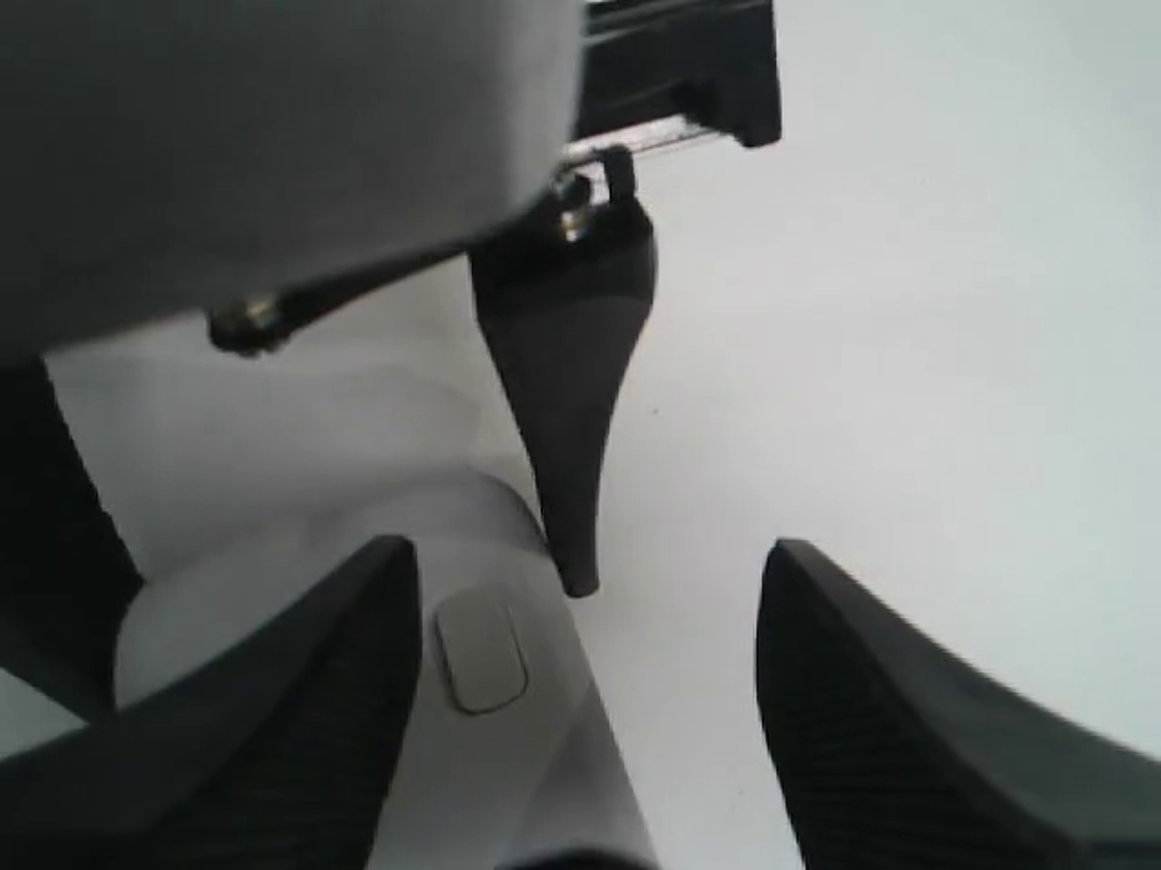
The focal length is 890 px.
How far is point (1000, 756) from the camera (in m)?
0.067
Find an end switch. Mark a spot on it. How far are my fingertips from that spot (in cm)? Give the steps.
Where the fingertips would meet: at (590, 648), depth: about 12.0 cm
End switch: at (481, 655), depth: about 14.5 cm
Forward = object depth - fingertip depth = 14.5 - 12.0 = 2.5 cm
Right of the fingertips: about -1.7 cm
Down from the fingertips: about 0.8 cm
Distance = sqrt(forward^2 + right^2 + down^2) = sqrt(2.5^2 + (-1.7)^2 + 0.8^2) = 3.1 cm
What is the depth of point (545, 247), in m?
0.114
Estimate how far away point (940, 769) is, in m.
0.066
